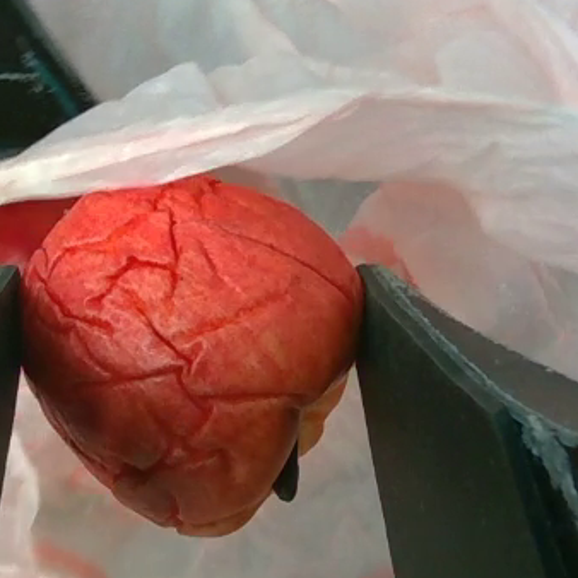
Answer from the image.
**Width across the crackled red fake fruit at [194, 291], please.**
about 0.059 meters

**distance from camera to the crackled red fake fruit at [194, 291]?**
about 0.118 meters

